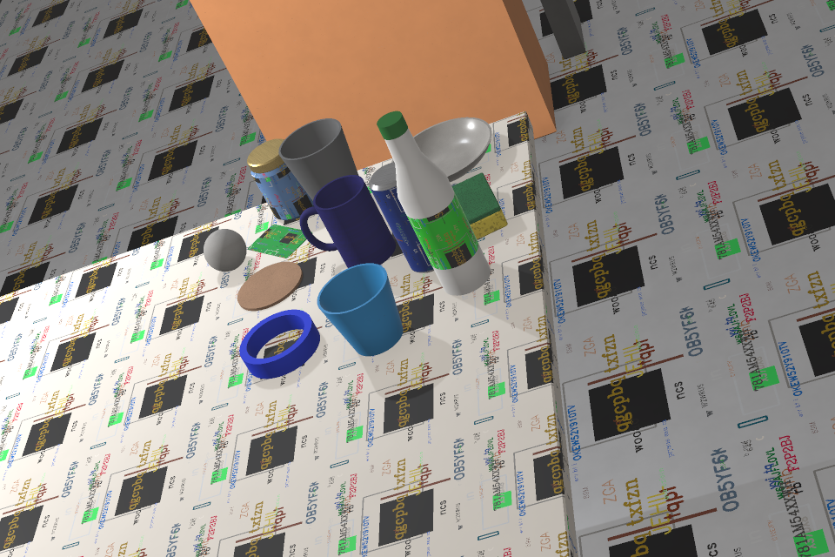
**Question:** From the camera, how far is the jar at (x=277, y=182)? Measure in m. Answer in a sentence.
**Answer:** It's 1.96 m away.

**Question:** Which is at a greater distance from the camera, the mug at (x=350, y=222) or the surface at (x=657, y=67)? Tell me briefly.
**Answer:** The surface at (x=657, y=67), by depth.

**Question:** How much is the distance from the surface at (x=731, y=3) to the mug at (x=350, y=222)? Measure in m. Answer in a sentence.
**Answer:** The distance is about 1.75 m.

**Question:** Tell me the distance between the camera and the surface at (x=467, y=132). Measure in m. Answer in a sentence.
**Answer:** It's about 1.96 m away.

**Question:** Give the depth of the sponge at (x=480, y=205) relative to the camera. Measure in m. Tell me briefly.
**Answer:** Roughly 1.78 m.

**Question:** Please identify which of the surface at (x=636, y=355) and the surface at (x=23, y=462) is nearest the camera. Answer in a sentence.
**Answer:** The surface at (x=23, y=462) is closest.

**Question:** If I'm looking through this camera, how far away is the surface at (x=731, y=3)? Measure in m. Tell me briefly.
**Answer:** Roughly 3.26 m from the viewpoint.

